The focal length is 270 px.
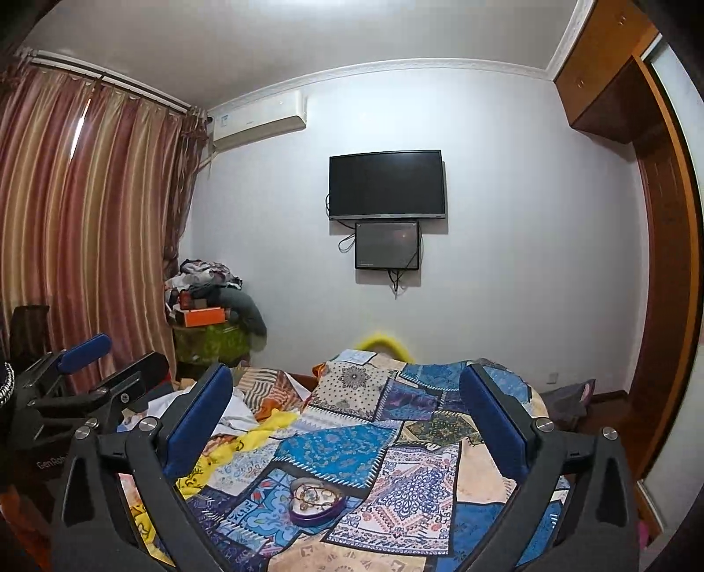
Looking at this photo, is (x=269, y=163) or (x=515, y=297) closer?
(x=515, y=297)

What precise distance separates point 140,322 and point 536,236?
270.2 centimetres

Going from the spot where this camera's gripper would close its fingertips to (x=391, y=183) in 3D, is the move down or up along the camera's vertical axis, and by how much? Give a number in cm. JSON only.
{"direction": "up", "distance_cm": 69.7}

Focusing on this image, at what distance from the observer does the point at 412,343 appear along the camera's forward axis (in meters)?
1.686

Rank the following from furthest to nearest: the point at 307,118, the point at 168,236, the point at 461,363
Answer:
1. the point at 168,236
2. the point at 307,118
3. the point at 461,363

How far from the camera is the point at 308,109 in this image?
1.739m

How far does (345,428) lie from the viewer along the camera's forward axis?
62.9 cm

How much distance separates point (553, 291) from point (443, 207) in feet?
2.998

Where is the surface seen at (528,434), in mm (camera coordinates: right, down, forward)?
(67, 52, 72)

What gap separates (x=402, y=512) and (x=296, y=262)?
170.2cm

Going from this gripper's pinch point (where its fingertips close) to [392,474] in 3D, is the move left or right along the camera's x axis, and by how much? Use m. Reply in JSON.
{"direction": "right", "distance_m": 0.098}

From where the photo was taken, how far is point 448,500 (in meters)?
0.320

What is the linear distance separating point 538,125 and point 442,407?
6.263 feet

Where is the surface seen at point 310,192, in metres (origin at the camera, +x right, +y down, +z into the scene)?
(-0.222, -0.681, 1.796)

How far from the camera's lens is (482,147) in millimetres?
1418

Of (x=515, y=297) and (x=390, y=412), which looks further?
(x=515, y=297)

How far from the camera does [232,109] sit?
6.273 ft

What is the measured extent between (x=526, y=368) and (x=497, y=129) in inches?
63.21

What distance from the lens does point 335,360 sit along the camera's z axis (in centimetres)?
98.0

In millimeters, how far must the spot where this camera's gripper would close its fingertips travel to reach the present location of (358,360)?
894

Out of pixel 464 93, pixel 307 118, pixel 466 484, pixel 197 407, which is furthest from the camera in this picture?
pixel 307 118

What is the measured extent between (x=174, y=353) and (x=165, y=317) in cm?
26.9

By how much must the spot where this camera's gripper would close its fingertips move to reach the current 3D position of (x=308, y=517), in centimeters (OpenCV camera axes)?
(-5.4, 31.6, 18.3)

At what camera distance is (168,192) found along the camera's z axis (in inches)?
71.78

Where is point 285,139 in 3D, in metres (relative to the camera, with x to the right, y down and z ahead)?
(-0.437, -1.161, 1.820)

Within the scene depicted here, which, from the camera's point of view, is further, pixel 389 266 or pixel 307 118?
pixel 307 118

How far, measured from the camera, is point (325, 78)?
5.449 ft
